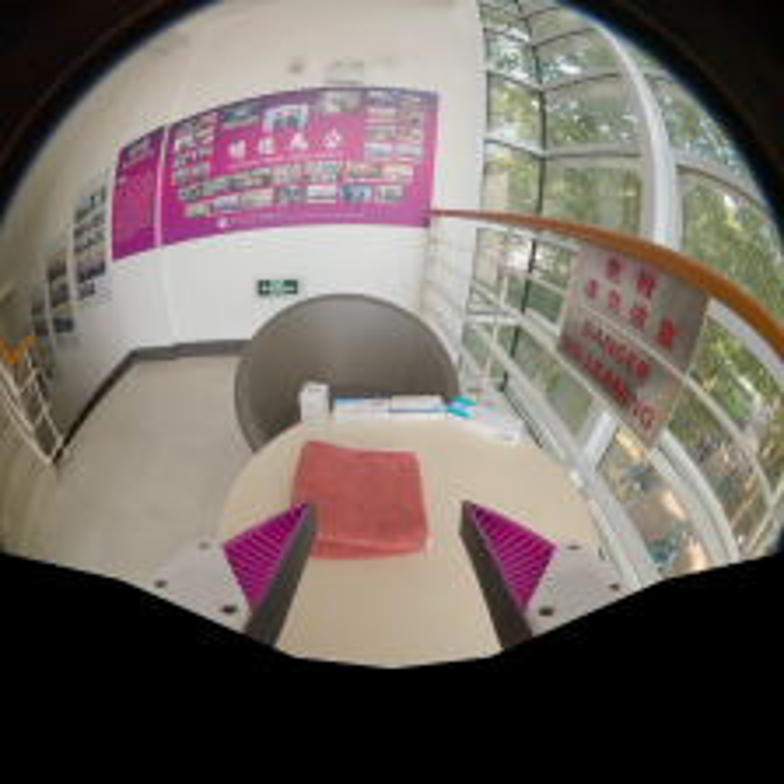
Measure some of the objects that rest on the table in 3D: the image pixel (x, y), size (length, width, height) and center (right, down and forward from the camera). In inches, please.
1. red cloth: [365, 502], [7.1, 6.6, 1.9], [-1.9, 6.0, 16.2] in

